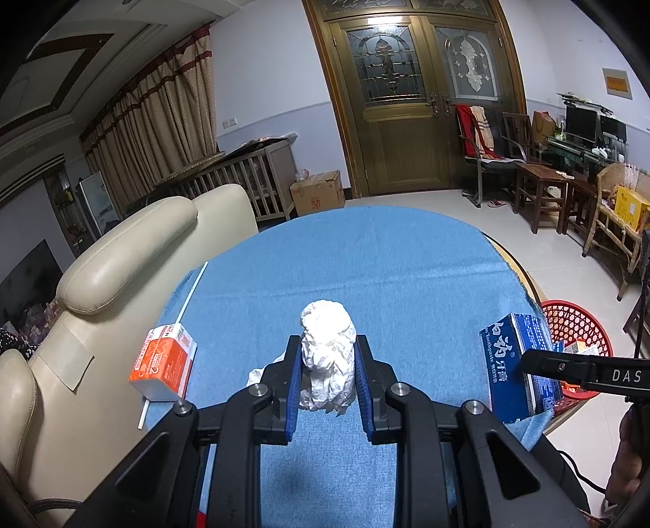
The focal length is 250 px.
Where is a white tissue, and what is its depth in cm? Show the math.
Location: (330, 334)
Endpoints: (302, 356), (354, 356)
Apparent span = 354 - 302 = 52 px
Real span ~ 2.2 cm
Distance from the camera = focal length * real span / apparent span = 250 * 2.2 / 52 = 10.6 cm
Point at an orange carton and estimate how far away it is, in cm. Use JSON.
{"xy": [163, 364], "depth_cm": 32.1}
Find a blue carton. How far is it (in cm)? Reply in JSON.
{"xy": [524, 393], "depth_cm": 12.3}
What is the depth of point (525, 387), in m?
0.12
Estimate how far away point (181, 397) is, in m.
0.33
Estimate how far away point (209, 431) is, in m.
0.06
